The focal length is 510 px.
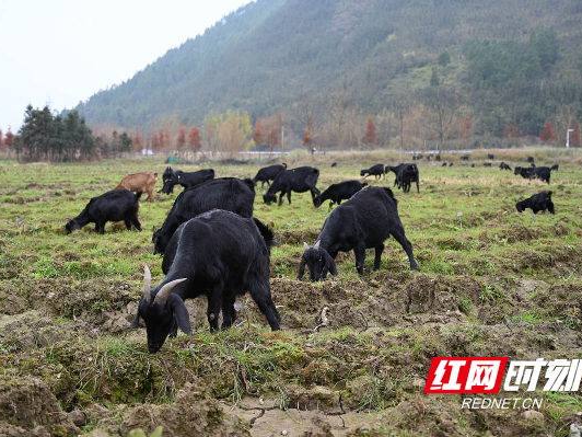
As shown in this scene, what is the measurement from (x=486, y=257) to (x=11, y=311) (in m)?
8.66

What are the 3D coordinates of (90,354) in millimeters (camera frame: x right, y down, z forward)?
(-1925, 1301, 4859)

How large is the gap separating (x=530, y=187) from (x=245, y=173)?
2173 cm

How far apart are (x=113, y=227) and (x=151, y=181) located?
7807 mm

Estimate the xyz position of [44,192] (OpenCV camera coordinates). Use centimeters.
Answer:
(-1134, -121, 2328)

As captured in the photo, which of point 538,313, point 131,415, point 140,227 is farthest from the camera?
point 140,227

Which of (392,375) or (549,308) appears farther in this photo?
(549,308)

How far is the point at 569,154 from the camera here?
199ft

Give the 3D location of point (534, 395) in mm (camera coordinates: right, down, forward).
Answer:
(2146, 1562, 4499)

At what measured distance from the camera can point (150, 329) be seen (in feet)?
16.4

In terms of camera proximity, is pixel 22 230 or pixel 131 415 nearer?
pixel 131 415

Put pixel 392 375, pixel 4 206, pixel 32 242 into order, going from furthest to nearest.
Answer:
pixel 4 206, pixel 32 242, pixel 392 375

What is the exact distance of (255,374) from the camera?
4.93m

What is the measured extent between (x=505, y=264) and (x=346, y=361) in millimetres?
6162

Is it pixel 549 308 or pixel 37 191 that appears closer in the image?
pixel 549 308

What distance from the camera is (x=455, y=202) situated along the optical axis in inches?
799

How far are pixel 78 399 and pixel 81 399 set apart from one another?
0.03 metres

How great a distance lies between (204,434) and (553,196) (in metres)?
22.1

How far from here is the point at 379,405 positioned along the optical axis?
4.50m

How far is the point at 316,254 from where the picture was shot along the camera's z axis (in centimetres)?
889

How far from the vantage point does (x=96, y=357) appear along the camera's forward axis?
15.7 feet

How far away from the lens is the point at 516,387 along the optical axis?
4.63 meters

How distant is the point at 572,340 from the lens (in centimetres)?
662
